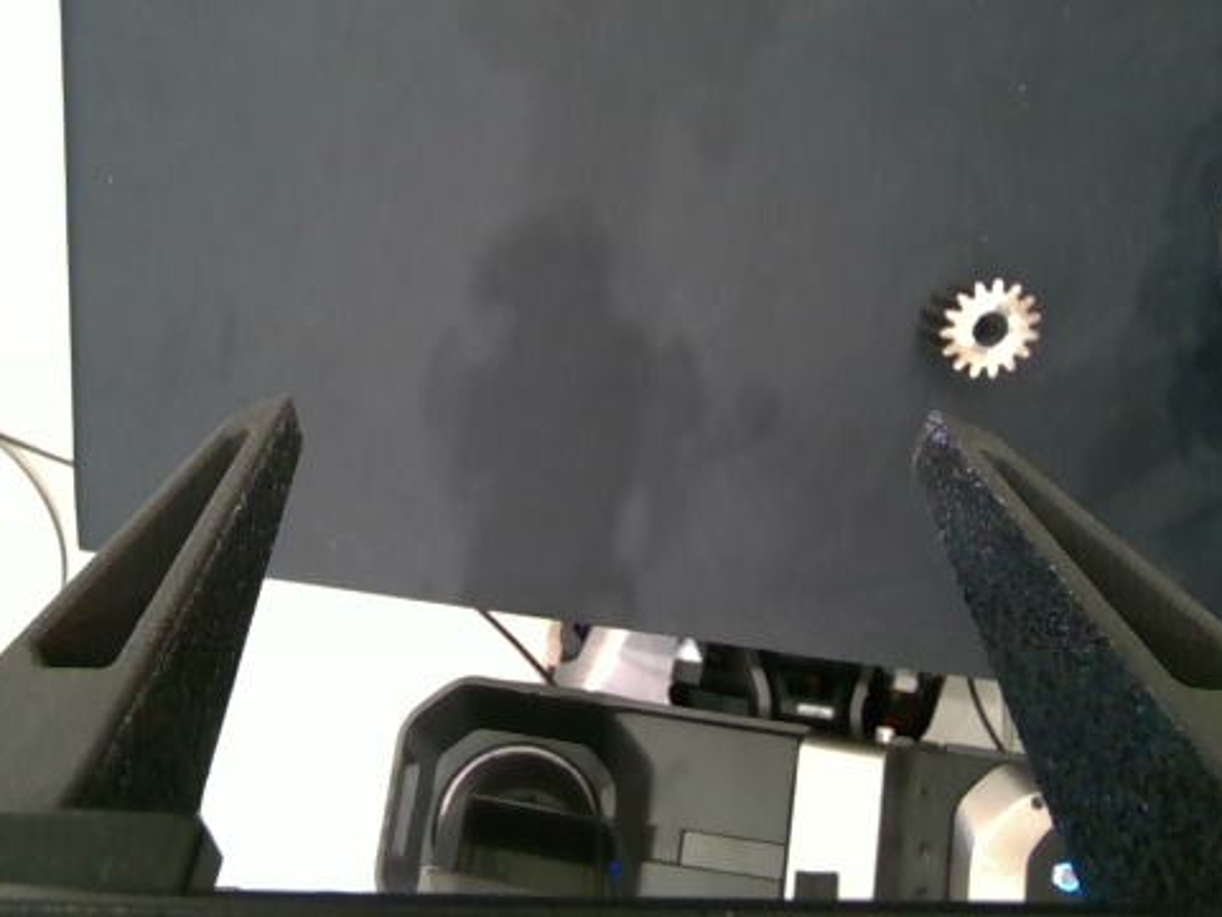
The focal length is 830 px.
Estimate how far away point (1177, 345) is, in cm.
37.3
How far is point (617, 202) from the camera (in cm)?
36.6
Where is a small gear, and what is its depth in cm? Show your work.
Location: (983, 317)
Edge pixels: (941, 346), (1032, 307)
Apparent span = √((1032 − 941)² + (346 − 307)²) = 99 px
Physical span ≈ 4.1 cm
Distance from the camera = focal length × physical span / apparent span = 830 × 4.1 / 99 = 34.4 cm
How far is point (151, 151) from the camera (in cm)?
36.7
